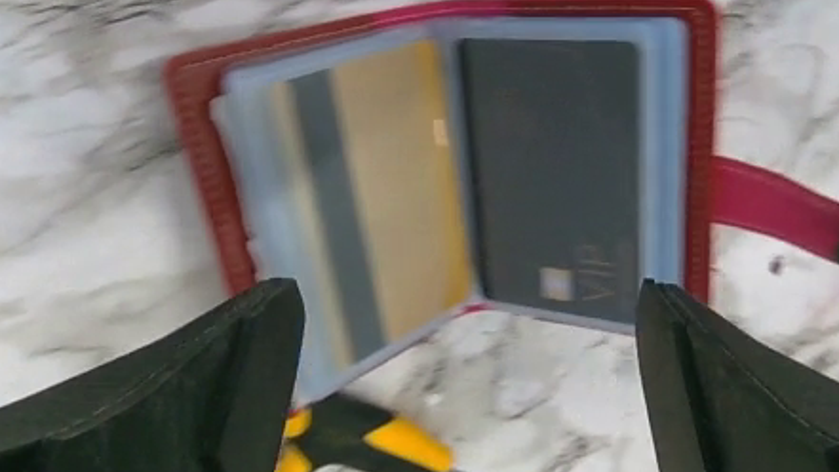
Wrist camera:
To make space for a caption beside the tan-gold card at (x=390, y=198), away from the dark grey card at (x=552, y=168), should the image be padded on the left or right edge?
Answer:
left
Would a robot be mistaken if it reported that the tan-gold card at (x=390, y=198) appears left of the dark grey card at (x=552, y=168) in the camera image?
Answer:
no
